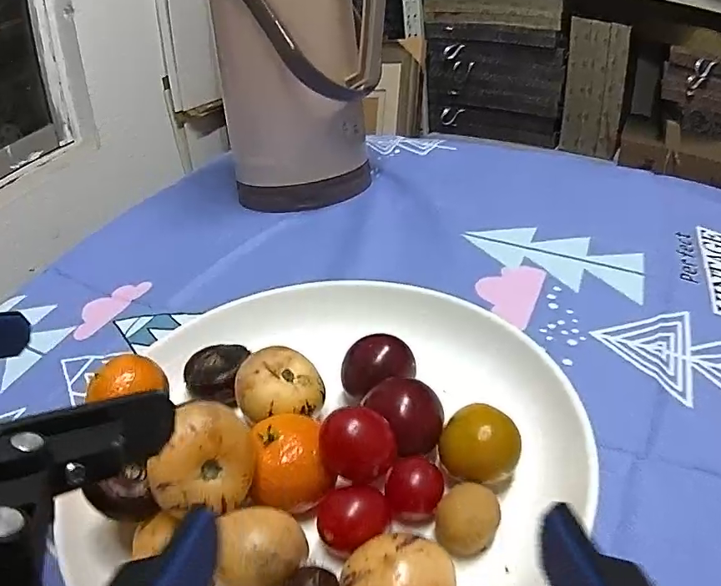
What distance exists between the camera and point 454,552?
0.184 m

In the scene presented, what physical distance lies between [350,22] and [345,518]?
0.481 metres

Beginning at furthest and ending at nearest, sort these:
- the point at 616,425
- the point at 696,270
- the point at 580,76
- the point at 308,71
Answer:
the point at 580,76 > the point at 308,71 > the point at 696,270 > the point at 616,425

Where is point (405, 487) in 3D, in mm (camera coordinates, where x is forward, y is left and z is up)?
(197, -18, -79)

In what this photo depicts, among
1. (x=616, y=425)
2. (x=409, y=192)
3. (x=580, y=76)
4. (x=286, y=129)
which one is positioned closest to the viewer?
(x=616, y=425)

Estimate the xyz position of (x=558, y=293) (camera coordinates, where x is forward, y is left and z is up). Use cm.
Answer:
(36.5, -14.8, 0.3)

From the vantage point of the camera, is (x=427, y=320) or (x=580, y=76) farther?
(x=580, y=76)

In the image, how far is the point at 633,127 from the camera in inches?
51.58

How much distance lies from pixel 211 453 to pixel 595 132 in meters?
1.389

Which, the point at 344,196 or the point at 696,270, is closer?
the point at 696,270

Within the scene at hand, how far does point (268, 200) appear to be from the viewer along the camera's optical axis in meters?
0.546

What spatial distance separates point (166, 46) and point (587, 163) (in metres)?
1.343

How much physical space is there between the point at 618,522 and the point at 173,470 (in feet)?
0.648

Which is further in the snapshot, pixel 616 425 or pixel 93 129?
pixel 93 129

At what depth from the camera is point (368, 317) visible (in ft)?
1.046

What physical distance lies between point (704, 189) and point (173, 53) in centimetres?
149.3

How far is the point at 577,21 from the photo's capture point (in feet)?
3.720

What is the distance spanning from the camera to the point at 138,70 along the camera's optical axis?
1.352 metres

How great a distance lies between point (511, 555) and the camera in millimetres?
184

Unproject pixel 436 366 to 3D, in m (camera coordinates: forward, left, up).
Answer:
(0.290, -0.043, -0.042)

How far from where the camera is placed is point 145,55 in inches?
53.45

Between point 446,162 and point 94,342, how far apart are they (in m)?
0.445

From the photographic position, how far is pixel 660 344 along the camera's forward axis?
0.305 metres
